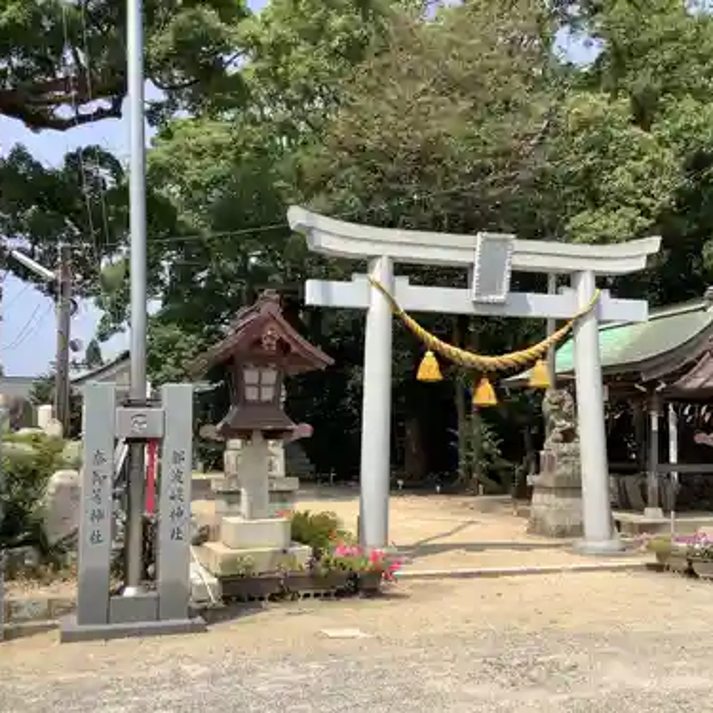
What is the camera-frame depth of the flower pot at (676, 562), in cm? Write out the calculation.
Opposite edges: (664, 563), (691, 563)
True size across the line of sight ≈ 34.4 cm
Size in the image = 691 - 664 = 27 px
Focal length ≈ 890 px
Depth = focal length · true size / size in the image = 890 · 34.4 / 27 = 1133.9 cm
